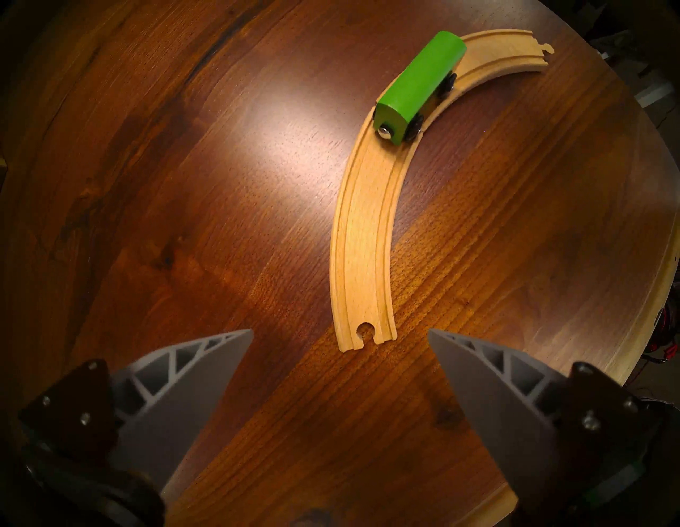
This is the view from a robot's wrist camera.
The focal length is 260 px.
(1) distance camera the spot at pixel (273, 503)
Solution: 187 mm
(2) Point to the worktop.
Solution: (183, 220)
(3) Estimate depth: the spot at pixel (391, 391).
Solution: 182 mm
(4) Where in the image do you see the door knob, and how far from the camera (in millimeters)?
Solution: no door knob in view
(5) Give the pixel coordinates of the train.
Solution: (419, 88)
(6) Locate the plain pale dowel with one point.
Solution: not found
